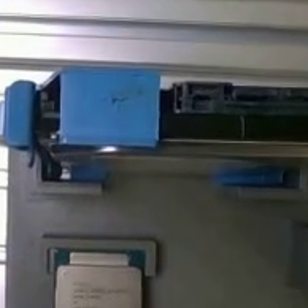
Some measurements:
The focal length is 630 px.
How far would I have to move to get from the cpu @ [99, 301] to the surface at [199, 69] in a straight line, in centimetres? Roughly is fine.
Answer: My estimate is 13 centimetres.
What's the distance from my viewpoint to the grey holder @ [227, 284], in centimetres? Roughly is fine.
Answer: Roughly 32 centimetres from the viewpoint.
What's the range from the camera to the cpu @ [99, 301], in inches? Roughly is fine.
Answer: Approximately 12 inches.
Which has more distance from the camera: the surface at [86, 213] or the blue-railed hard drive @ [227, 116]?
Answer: It's the surface at [86, 213].
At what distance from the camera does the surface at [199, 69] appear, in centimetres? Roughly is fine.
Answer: 33 centimetres or so.
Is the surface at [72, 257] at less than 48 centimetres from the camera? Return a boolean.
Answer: true
